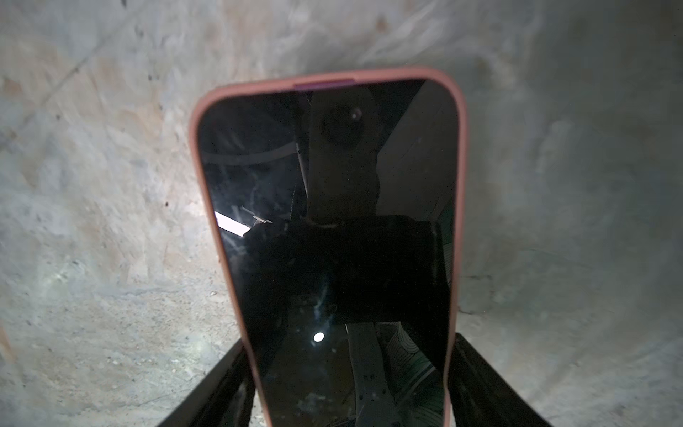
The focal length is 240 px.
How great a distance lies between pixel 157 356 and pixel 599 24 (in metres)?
0.24

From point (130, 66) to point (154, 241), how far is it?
2.73 inches

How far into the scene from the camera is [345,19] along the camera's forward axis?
8.9cm

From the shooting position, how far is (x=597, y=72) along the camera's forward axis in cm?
8.9

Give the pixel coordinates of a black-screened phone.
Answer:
(333, 221)

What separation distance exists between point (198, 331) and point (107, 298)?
0.155ft

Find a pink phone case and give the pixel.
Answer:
(196,148)

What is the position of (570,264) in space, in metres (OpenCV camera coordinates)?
(0.097, 0.022, 0.107)

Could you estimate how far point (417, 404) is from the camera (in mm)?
83

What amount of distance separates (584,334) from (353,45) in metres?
0.16

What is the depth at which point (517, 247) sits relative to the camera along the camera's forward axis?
0.11 meters

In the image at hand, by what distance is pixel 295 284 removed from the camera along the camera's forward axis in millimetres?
77

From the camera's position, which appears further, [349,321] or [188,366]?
[188,366]

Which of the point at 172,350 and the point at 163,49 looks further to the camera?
the point at 172,350

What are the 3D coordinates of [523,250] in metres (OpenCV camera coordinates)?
(0.076, 0.016, 0.106)

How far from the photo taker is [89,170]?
10.5cm

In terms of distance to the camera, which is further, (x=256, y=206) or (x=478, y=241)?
(x=478, y=241)

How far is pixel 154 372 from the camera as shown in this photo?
129 mm

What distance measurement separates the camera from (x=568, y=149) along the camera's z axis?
96mm
